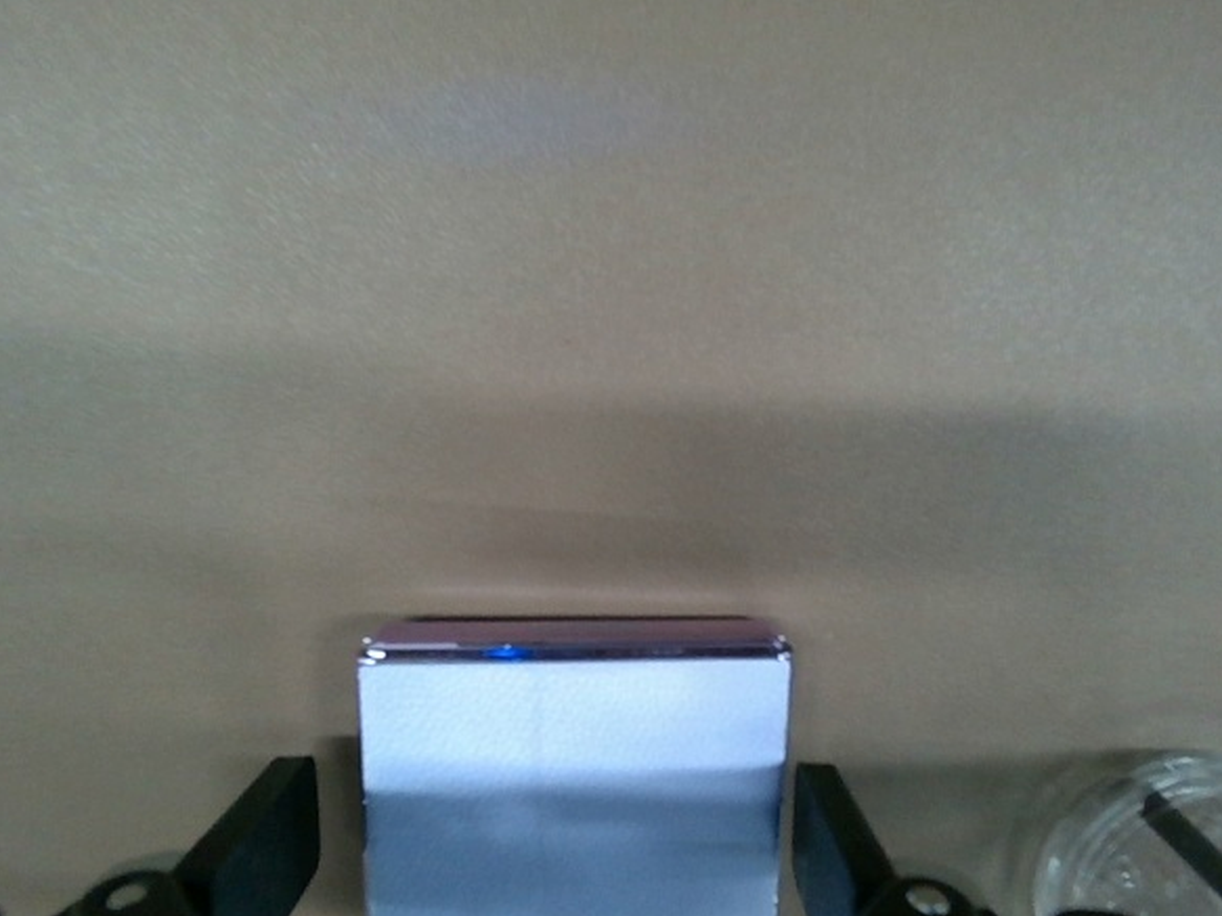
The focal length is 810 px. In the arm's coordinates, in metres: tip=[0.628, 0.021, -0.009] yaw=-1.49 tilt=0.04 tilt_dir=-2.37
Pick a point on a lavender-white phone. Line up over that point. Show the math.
Lavender-white phone: pixel (571, 791)
Going straight down, the gripper lands at: (563, 782)
Offset right in the picture ≈ 0.002 m
Offset up in the picture ≈ 0.009 m
Picture right, in the arm's axes = (cos(yaw), sin(yaw)) = (cos(-1.49), sin(-1.49)) = (0.081, -0.997)
Picture up, in the arm's axes = (-sin(yaw), cos(yaw)) = (0.997, 0.081)
Move = offset right × picture right + offset up × picture up = 0.002 × (0.081, -0.997) + 0.009 × (0.997, 0.081) = (0.009, -0.001) m
Goal = tip + move = (0.628, 0.021) + (0.009, -0.001) = (0.637, 0.020) m
Length of the move = √(0.009² + (-0.001)²) = 0.009 m
Already lined up (within 0.02 m)? 0.009 < 0.02, so yes
